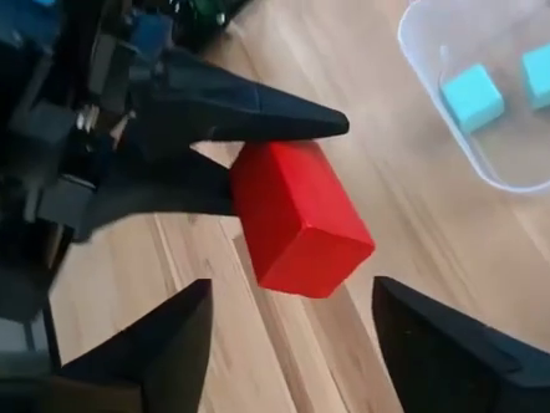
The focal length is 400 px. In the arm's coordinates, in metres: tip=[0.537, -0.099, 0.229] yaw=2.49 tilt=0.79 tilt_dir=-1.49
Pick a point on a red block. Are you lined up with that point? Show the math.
Red block: at (307, 236)
Where the gripper would land if it went straight down: (320, 294)
Offset right in the picture ≈ 0.003 m
Offset up in the picture ≈ 0.015 m
Picture right, in the arm's axes = (cos(yaw), sin(yaw)) = (cos(2.49), sin(2.49)) = (-0.795, 0.606)
Picture up, in the arm's axes = (-sin(yaw), cos(yaw)) = (-0.606, -0.795)
Move = offset right · picture right + offset up · picture up = 0.003 · (-0.795, 0.606) + 0.015 · (-0.606, -0.795) = (-0.011, -0.010) m
Goal = tip + move = (0.537, -0.099) + (-0.011, -0.010) = (0.526, -0.109) m
Distance to move = √((-0.011)² + (-0.010)²) = 0.015 m
Lined up (within 0.02 m)? 0.015 < 0.02, so yes
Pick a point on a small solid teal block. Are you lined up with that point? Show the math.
Small solid teal block: at (470, 95)
Where the gripper would land if it went straight down: (320, 294)
Offset right in the picture ≈ 0.034 m
Offset up in the picture ≈ 0.132 m
Picture right, in the arm's axes = (cos(yaw), sin(yaw)) = (cos(2.49), sin(2.49)) = (-0.795, 0.606)
Picture up, in the arm's axes = (-sin(yaw), cos(yaw)) = (-0.606, -0.795)
Move = offset right · picture right + offset up · picture up = 0.034 · (-0.795, 0.606) + 0.132 · (-0.606, -0.795) = (-0.107, -0.084) m
Goal = tip + move = (0.537, -0.099) + (-0.107, -0.084) = (0.430, -0.183) m
Distance to move = √((-0.107)² + (-0.084)²) = 0.136 m
Lined up (within 0.02 m)? 0.136 ≥ 0.02, so no
